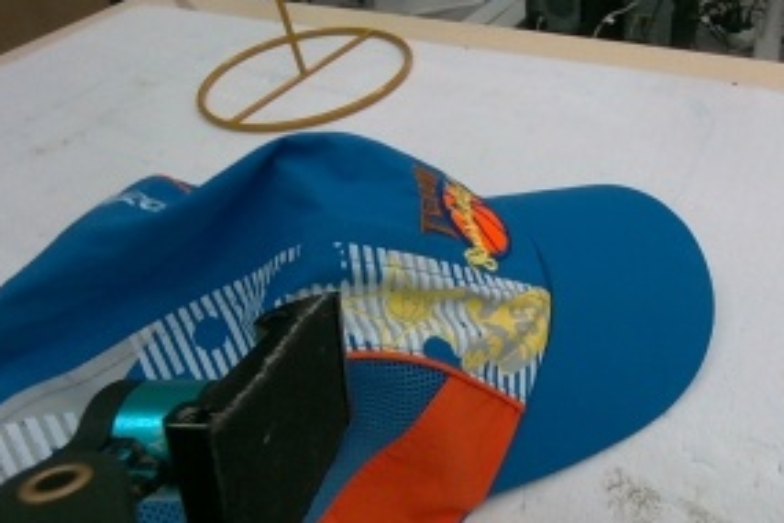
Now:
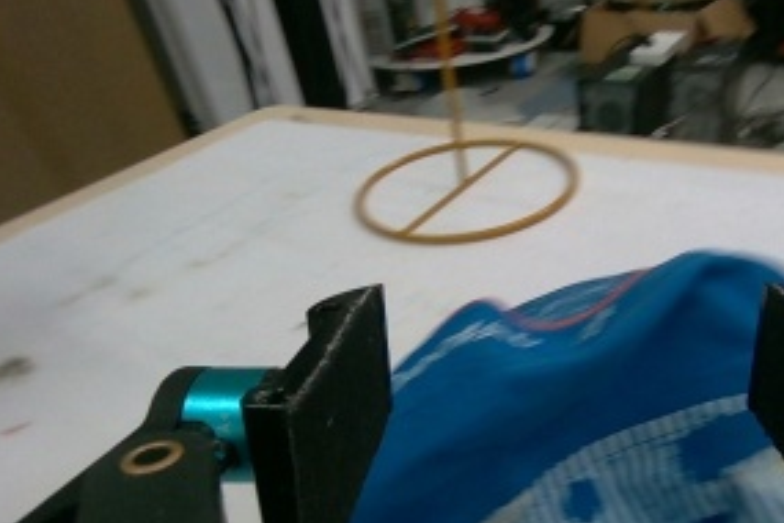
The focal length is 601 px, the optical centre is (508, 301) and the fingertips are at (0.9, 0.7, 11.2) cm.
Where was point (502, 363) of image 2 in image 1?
[97, 220]
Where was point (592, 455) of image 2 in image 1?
[214, 301]
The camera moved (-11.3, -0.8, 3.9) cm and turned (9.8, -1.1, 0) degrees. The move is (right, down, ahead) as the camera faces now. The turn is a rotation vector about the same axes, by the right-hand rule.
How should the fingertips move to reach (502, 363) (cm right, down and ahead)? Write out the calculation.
Same point in image 1: (97, 220)
Lens distortion: small
Corrected for the turn = (97, 220) rotated by (-9.8, 1.1, 0) degrees = (117, 324)
Disparity in x = 117 - 502 = -385 px
Pixels from centre = 117 - 508 = -391 px
Depth = (focal length · move right - pixels from centre · move ahead) / disparity = (601 · (-11.3) - (-391) · 3.9) / (-385) = (-6791.3 - (-1524.9)) / (-385) = -5266.4 / (-385) = 13.7 cm
Right of the camera = (x - centre x) · depth / focal length = (502 - 508) · 13.7 / 601 = -0.1 cm
Down from the camera = (y - centre y) · depth / focal length = (363 - 301) · 13.7 / 601 = 1.4 cm
From the fingertips = (right, down, depth) - fingertips = (-0.1, 1.4, 13.7) - (0.9, 0.7, 11.2) = (-1.0, 0.7, 2.5) cm
Between the fingers? no
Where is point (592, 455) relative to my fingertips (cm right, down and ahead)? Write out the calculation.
Same point in image 1: (214, 301)
Lens distortion: small
Corrected for the turn = (214, 301) rotated by (-9.8, 1.1, 0) degrees = (224, 404)
Disparity in x = 224 - 592 = -368 px
Pixels from centre = 224 - 508 = -284 px
Depth = (focal length · move right - pixels from centre · move ahead) / disparity = (601 · (-11.3) - (-284) · 3.9) / (-368) = (-6791.3 - (-1107.6)) / (-368) = -5683.7 / (-368) = 15.4 cm
Right of the camera = (x - centre x) · depth / focal length = (592 - 508) · 15.4 / 601 = 2.2 cm
Down from the camera = (y - centre y) · depth / focal length = (455 - 301) · 15.4 / 601 = 3.9 cm
From the fingertips = (right, down, depth) - fingertips = (2.2, 3.9, 15.4) - (0.9, 0.7, 11.2) = (1.3, 3.2, 4.2) cm
Between the fingers? no
